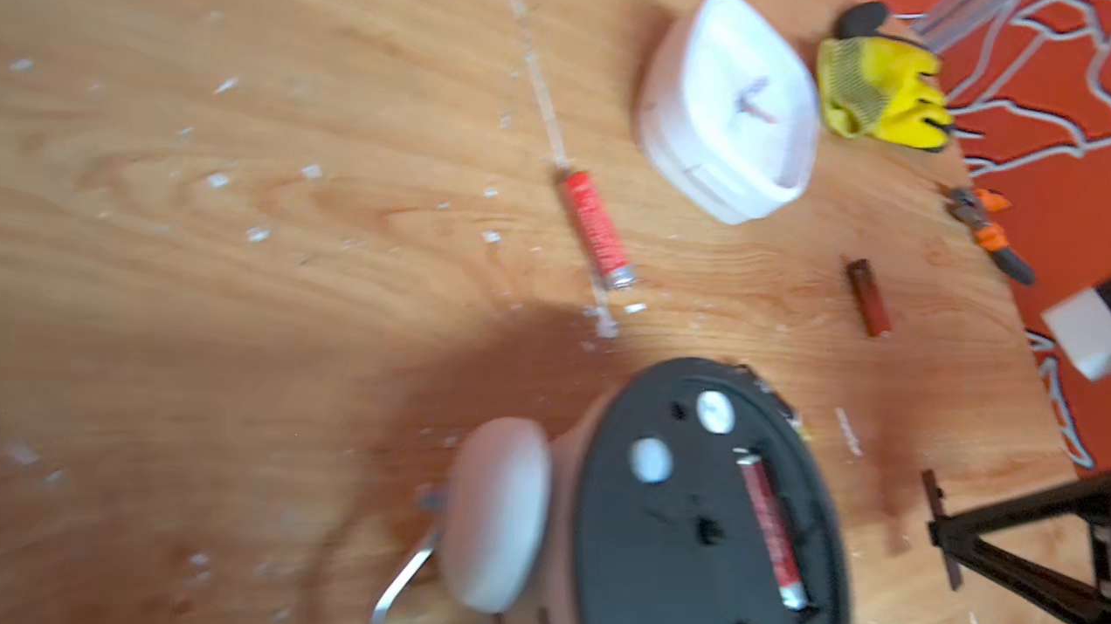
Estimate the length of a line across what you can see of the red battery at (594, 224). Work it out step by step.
Real size ~ 5.0 cm
Opposite edges: (571, 173), (624, 288)
Apparent size = sqrt((624 - 571)**2 + (288 - 173)**2) = 127 px
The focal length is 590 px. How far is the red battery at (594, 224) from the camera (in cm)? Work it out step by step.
Distance = focal length * real size / apparent size = 590 * 5.0 / 127 = 23.2 cm
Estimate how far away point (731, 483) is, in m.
0.187
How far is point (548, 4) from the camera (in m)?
0.286
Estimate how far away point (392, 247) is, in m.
0.198
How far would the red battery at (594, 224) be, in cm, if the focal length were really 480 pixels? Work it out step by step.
Distance = focal length * real size / apparent size = 480 * 5.0 / 127 = 18.9 cm
